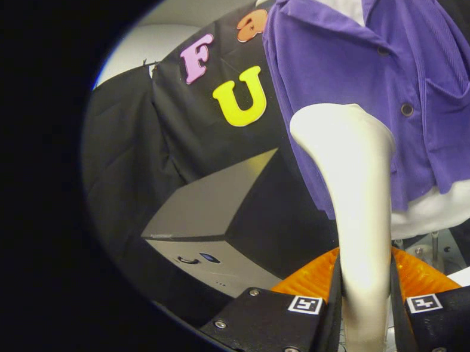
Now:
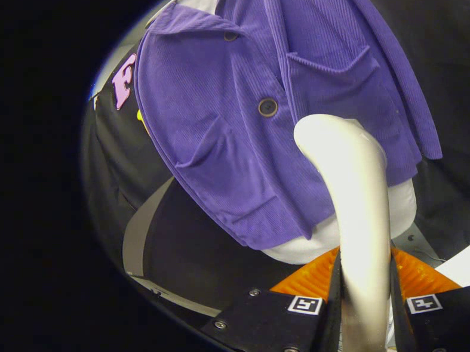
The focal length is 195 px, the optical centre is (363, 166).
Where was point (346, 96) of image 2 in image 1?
[454, 112]
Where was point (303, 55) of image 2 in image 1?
[434, 81]
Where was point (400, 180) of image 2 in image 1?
out of view
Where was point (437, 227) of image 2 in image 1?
out of view
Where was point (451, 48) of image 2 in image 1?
out of view
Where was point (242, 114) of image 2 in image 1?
[389, 110]
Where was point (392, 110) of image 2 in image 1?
out of view
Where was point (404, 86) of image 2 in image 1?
out of view
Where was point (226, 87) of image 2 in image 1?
[376, 88]
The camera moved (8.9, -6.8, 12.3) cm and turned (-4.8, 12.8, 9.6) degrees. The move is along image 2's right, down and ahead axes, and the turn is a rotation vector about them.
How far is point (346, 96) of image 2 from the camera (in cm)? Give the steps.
Same point in image 1: (454, 112)
Lens distortion: too large to triangulate
Estimated depth ≈ 20.6 cm
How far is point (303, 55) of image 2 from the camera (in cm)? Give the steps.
Same point in image 1: (434, 81)
Lens distortion: too large to triangulate
Estimated depth ≈ 16.8 cm
